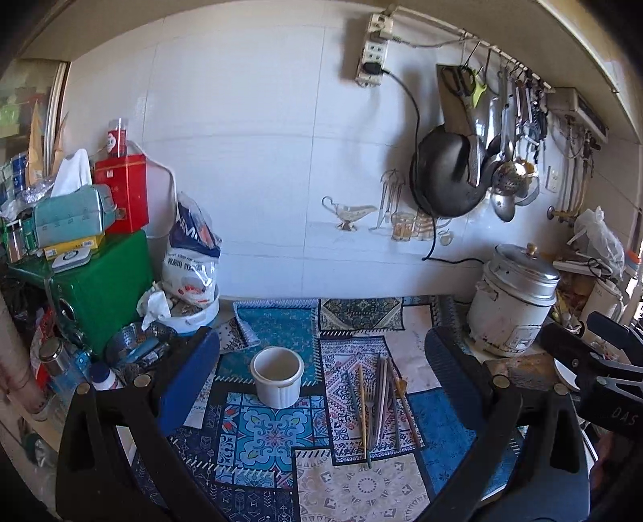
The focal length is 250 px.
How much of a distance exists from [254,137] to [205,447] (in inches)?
24.47

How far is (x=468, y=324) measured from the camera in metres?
0.625

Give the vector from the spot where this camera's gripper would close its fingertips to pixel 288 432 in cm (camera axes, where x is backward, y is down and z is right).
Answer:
(-22.4, 27.1, -5.9)

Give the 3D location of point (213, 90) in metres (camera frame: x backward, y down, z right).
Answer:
(-0.427, -0.384, -0.249)

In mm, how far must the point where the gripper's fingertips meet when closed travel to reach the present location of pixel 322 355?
459

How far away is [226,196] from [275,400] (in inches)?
17.64

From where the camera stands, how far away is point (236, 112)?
0.457 m

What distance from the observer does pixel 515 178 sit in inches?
18.34

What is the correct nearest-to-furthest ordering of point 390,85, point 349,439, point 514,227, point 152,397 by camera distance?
point 152,397
point 349,439
point 390,85
point 514,227

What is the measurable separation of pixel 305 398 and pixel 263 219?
0.405m

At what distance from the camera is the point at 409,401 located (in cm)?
42.9

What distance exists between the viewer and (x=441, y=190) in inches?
19.44

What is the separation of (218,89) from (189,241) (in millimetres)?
354

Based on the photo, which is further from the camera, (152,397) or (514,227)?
(514,227)

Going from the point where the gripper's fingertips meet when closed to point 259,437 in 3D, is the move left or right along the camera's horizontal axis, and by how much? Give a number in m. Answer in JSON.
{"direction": "left", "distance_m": 0.109}

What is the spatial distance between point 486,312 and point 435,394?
0.890ft

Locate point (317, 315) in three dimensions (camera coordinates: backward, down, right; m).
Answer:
(-0.668, 0.157, -0.014)

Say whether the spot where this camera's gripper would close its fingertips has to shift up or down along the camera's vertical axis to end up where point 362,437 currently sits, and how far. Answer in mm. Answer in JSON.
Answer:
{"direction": "down", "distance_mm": 278}

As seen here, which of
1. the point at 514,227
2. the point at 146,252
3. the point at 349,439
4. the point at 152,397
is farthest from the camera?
the point at 514,227

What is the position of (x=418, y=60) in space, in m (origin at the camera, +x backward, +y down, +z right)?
(-0.418, -0.480, 0.232)

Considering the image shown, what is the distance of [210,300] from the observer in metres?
0.518

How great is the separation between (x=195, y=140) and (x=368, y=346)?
2.141ft

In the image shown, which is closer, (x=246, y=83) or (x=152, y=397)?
(x=152, y=397)

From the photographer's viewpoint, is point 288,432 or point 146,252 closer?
point 288,432

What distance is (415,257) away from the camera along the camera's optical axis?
2.098 feet

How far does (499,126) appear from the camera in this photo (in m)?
0.433

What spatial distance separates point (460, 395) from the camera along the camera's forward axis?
74mm
